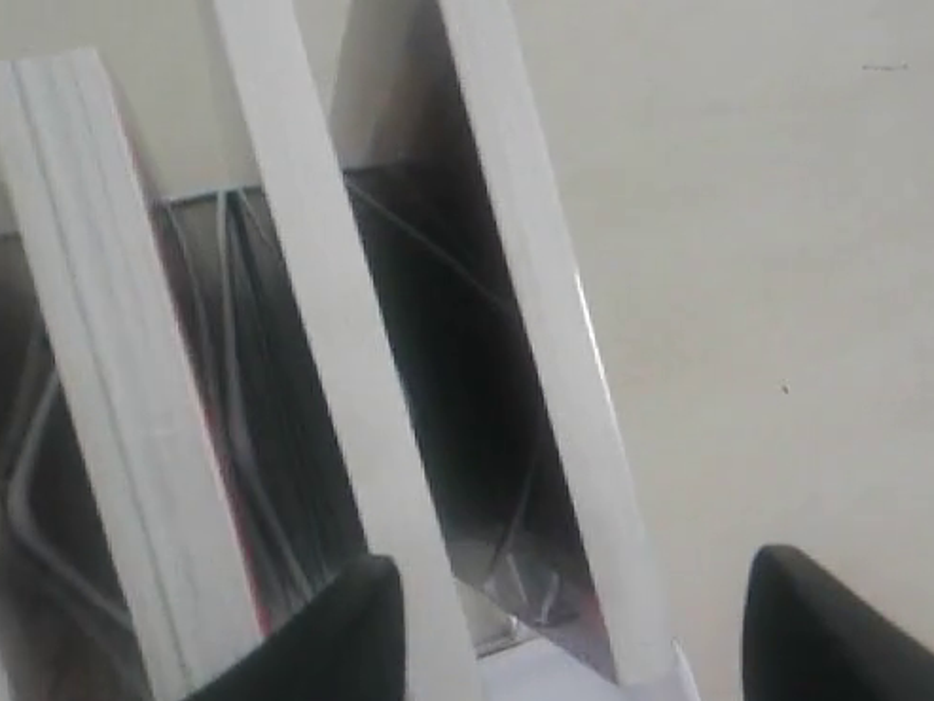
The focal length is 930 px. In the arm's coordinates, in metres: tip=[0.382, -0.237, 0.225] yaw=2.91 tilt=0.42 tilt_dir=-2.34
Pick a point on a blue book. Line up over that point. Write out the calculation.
Blue book: pixel (345, 377)
Spot straight below the gripper: (438, 494)
Offset right in the picture ≈ -0.030 m
Offset up in the picture ≈ 0.037 m
Picture right, in the arm's axes = (cos(yaw), sin(yaw)) = (cos(2.91), sin(2.91)) = (-0.973, 0.230)
Picture up, in the arm's axes = (-sin(yaw), cos(yaw)) = (-0.230, -0.973)
Move = offset right × picture right + offset up × picture up = -0.030 × (-0.973, 0.230) + 0.037 × (-0.230, -0.973) = (0.021, -0.043) m
Target = tip + move = (0.382, -0.237) + (0.021, -0.043) = (0.403, -0.280) m
Length of the move = √(0.021² + (-0.043)²) = 0.048 m
Already lined up (within 0.02 m)? 0.048 ≥ 0.02, so no
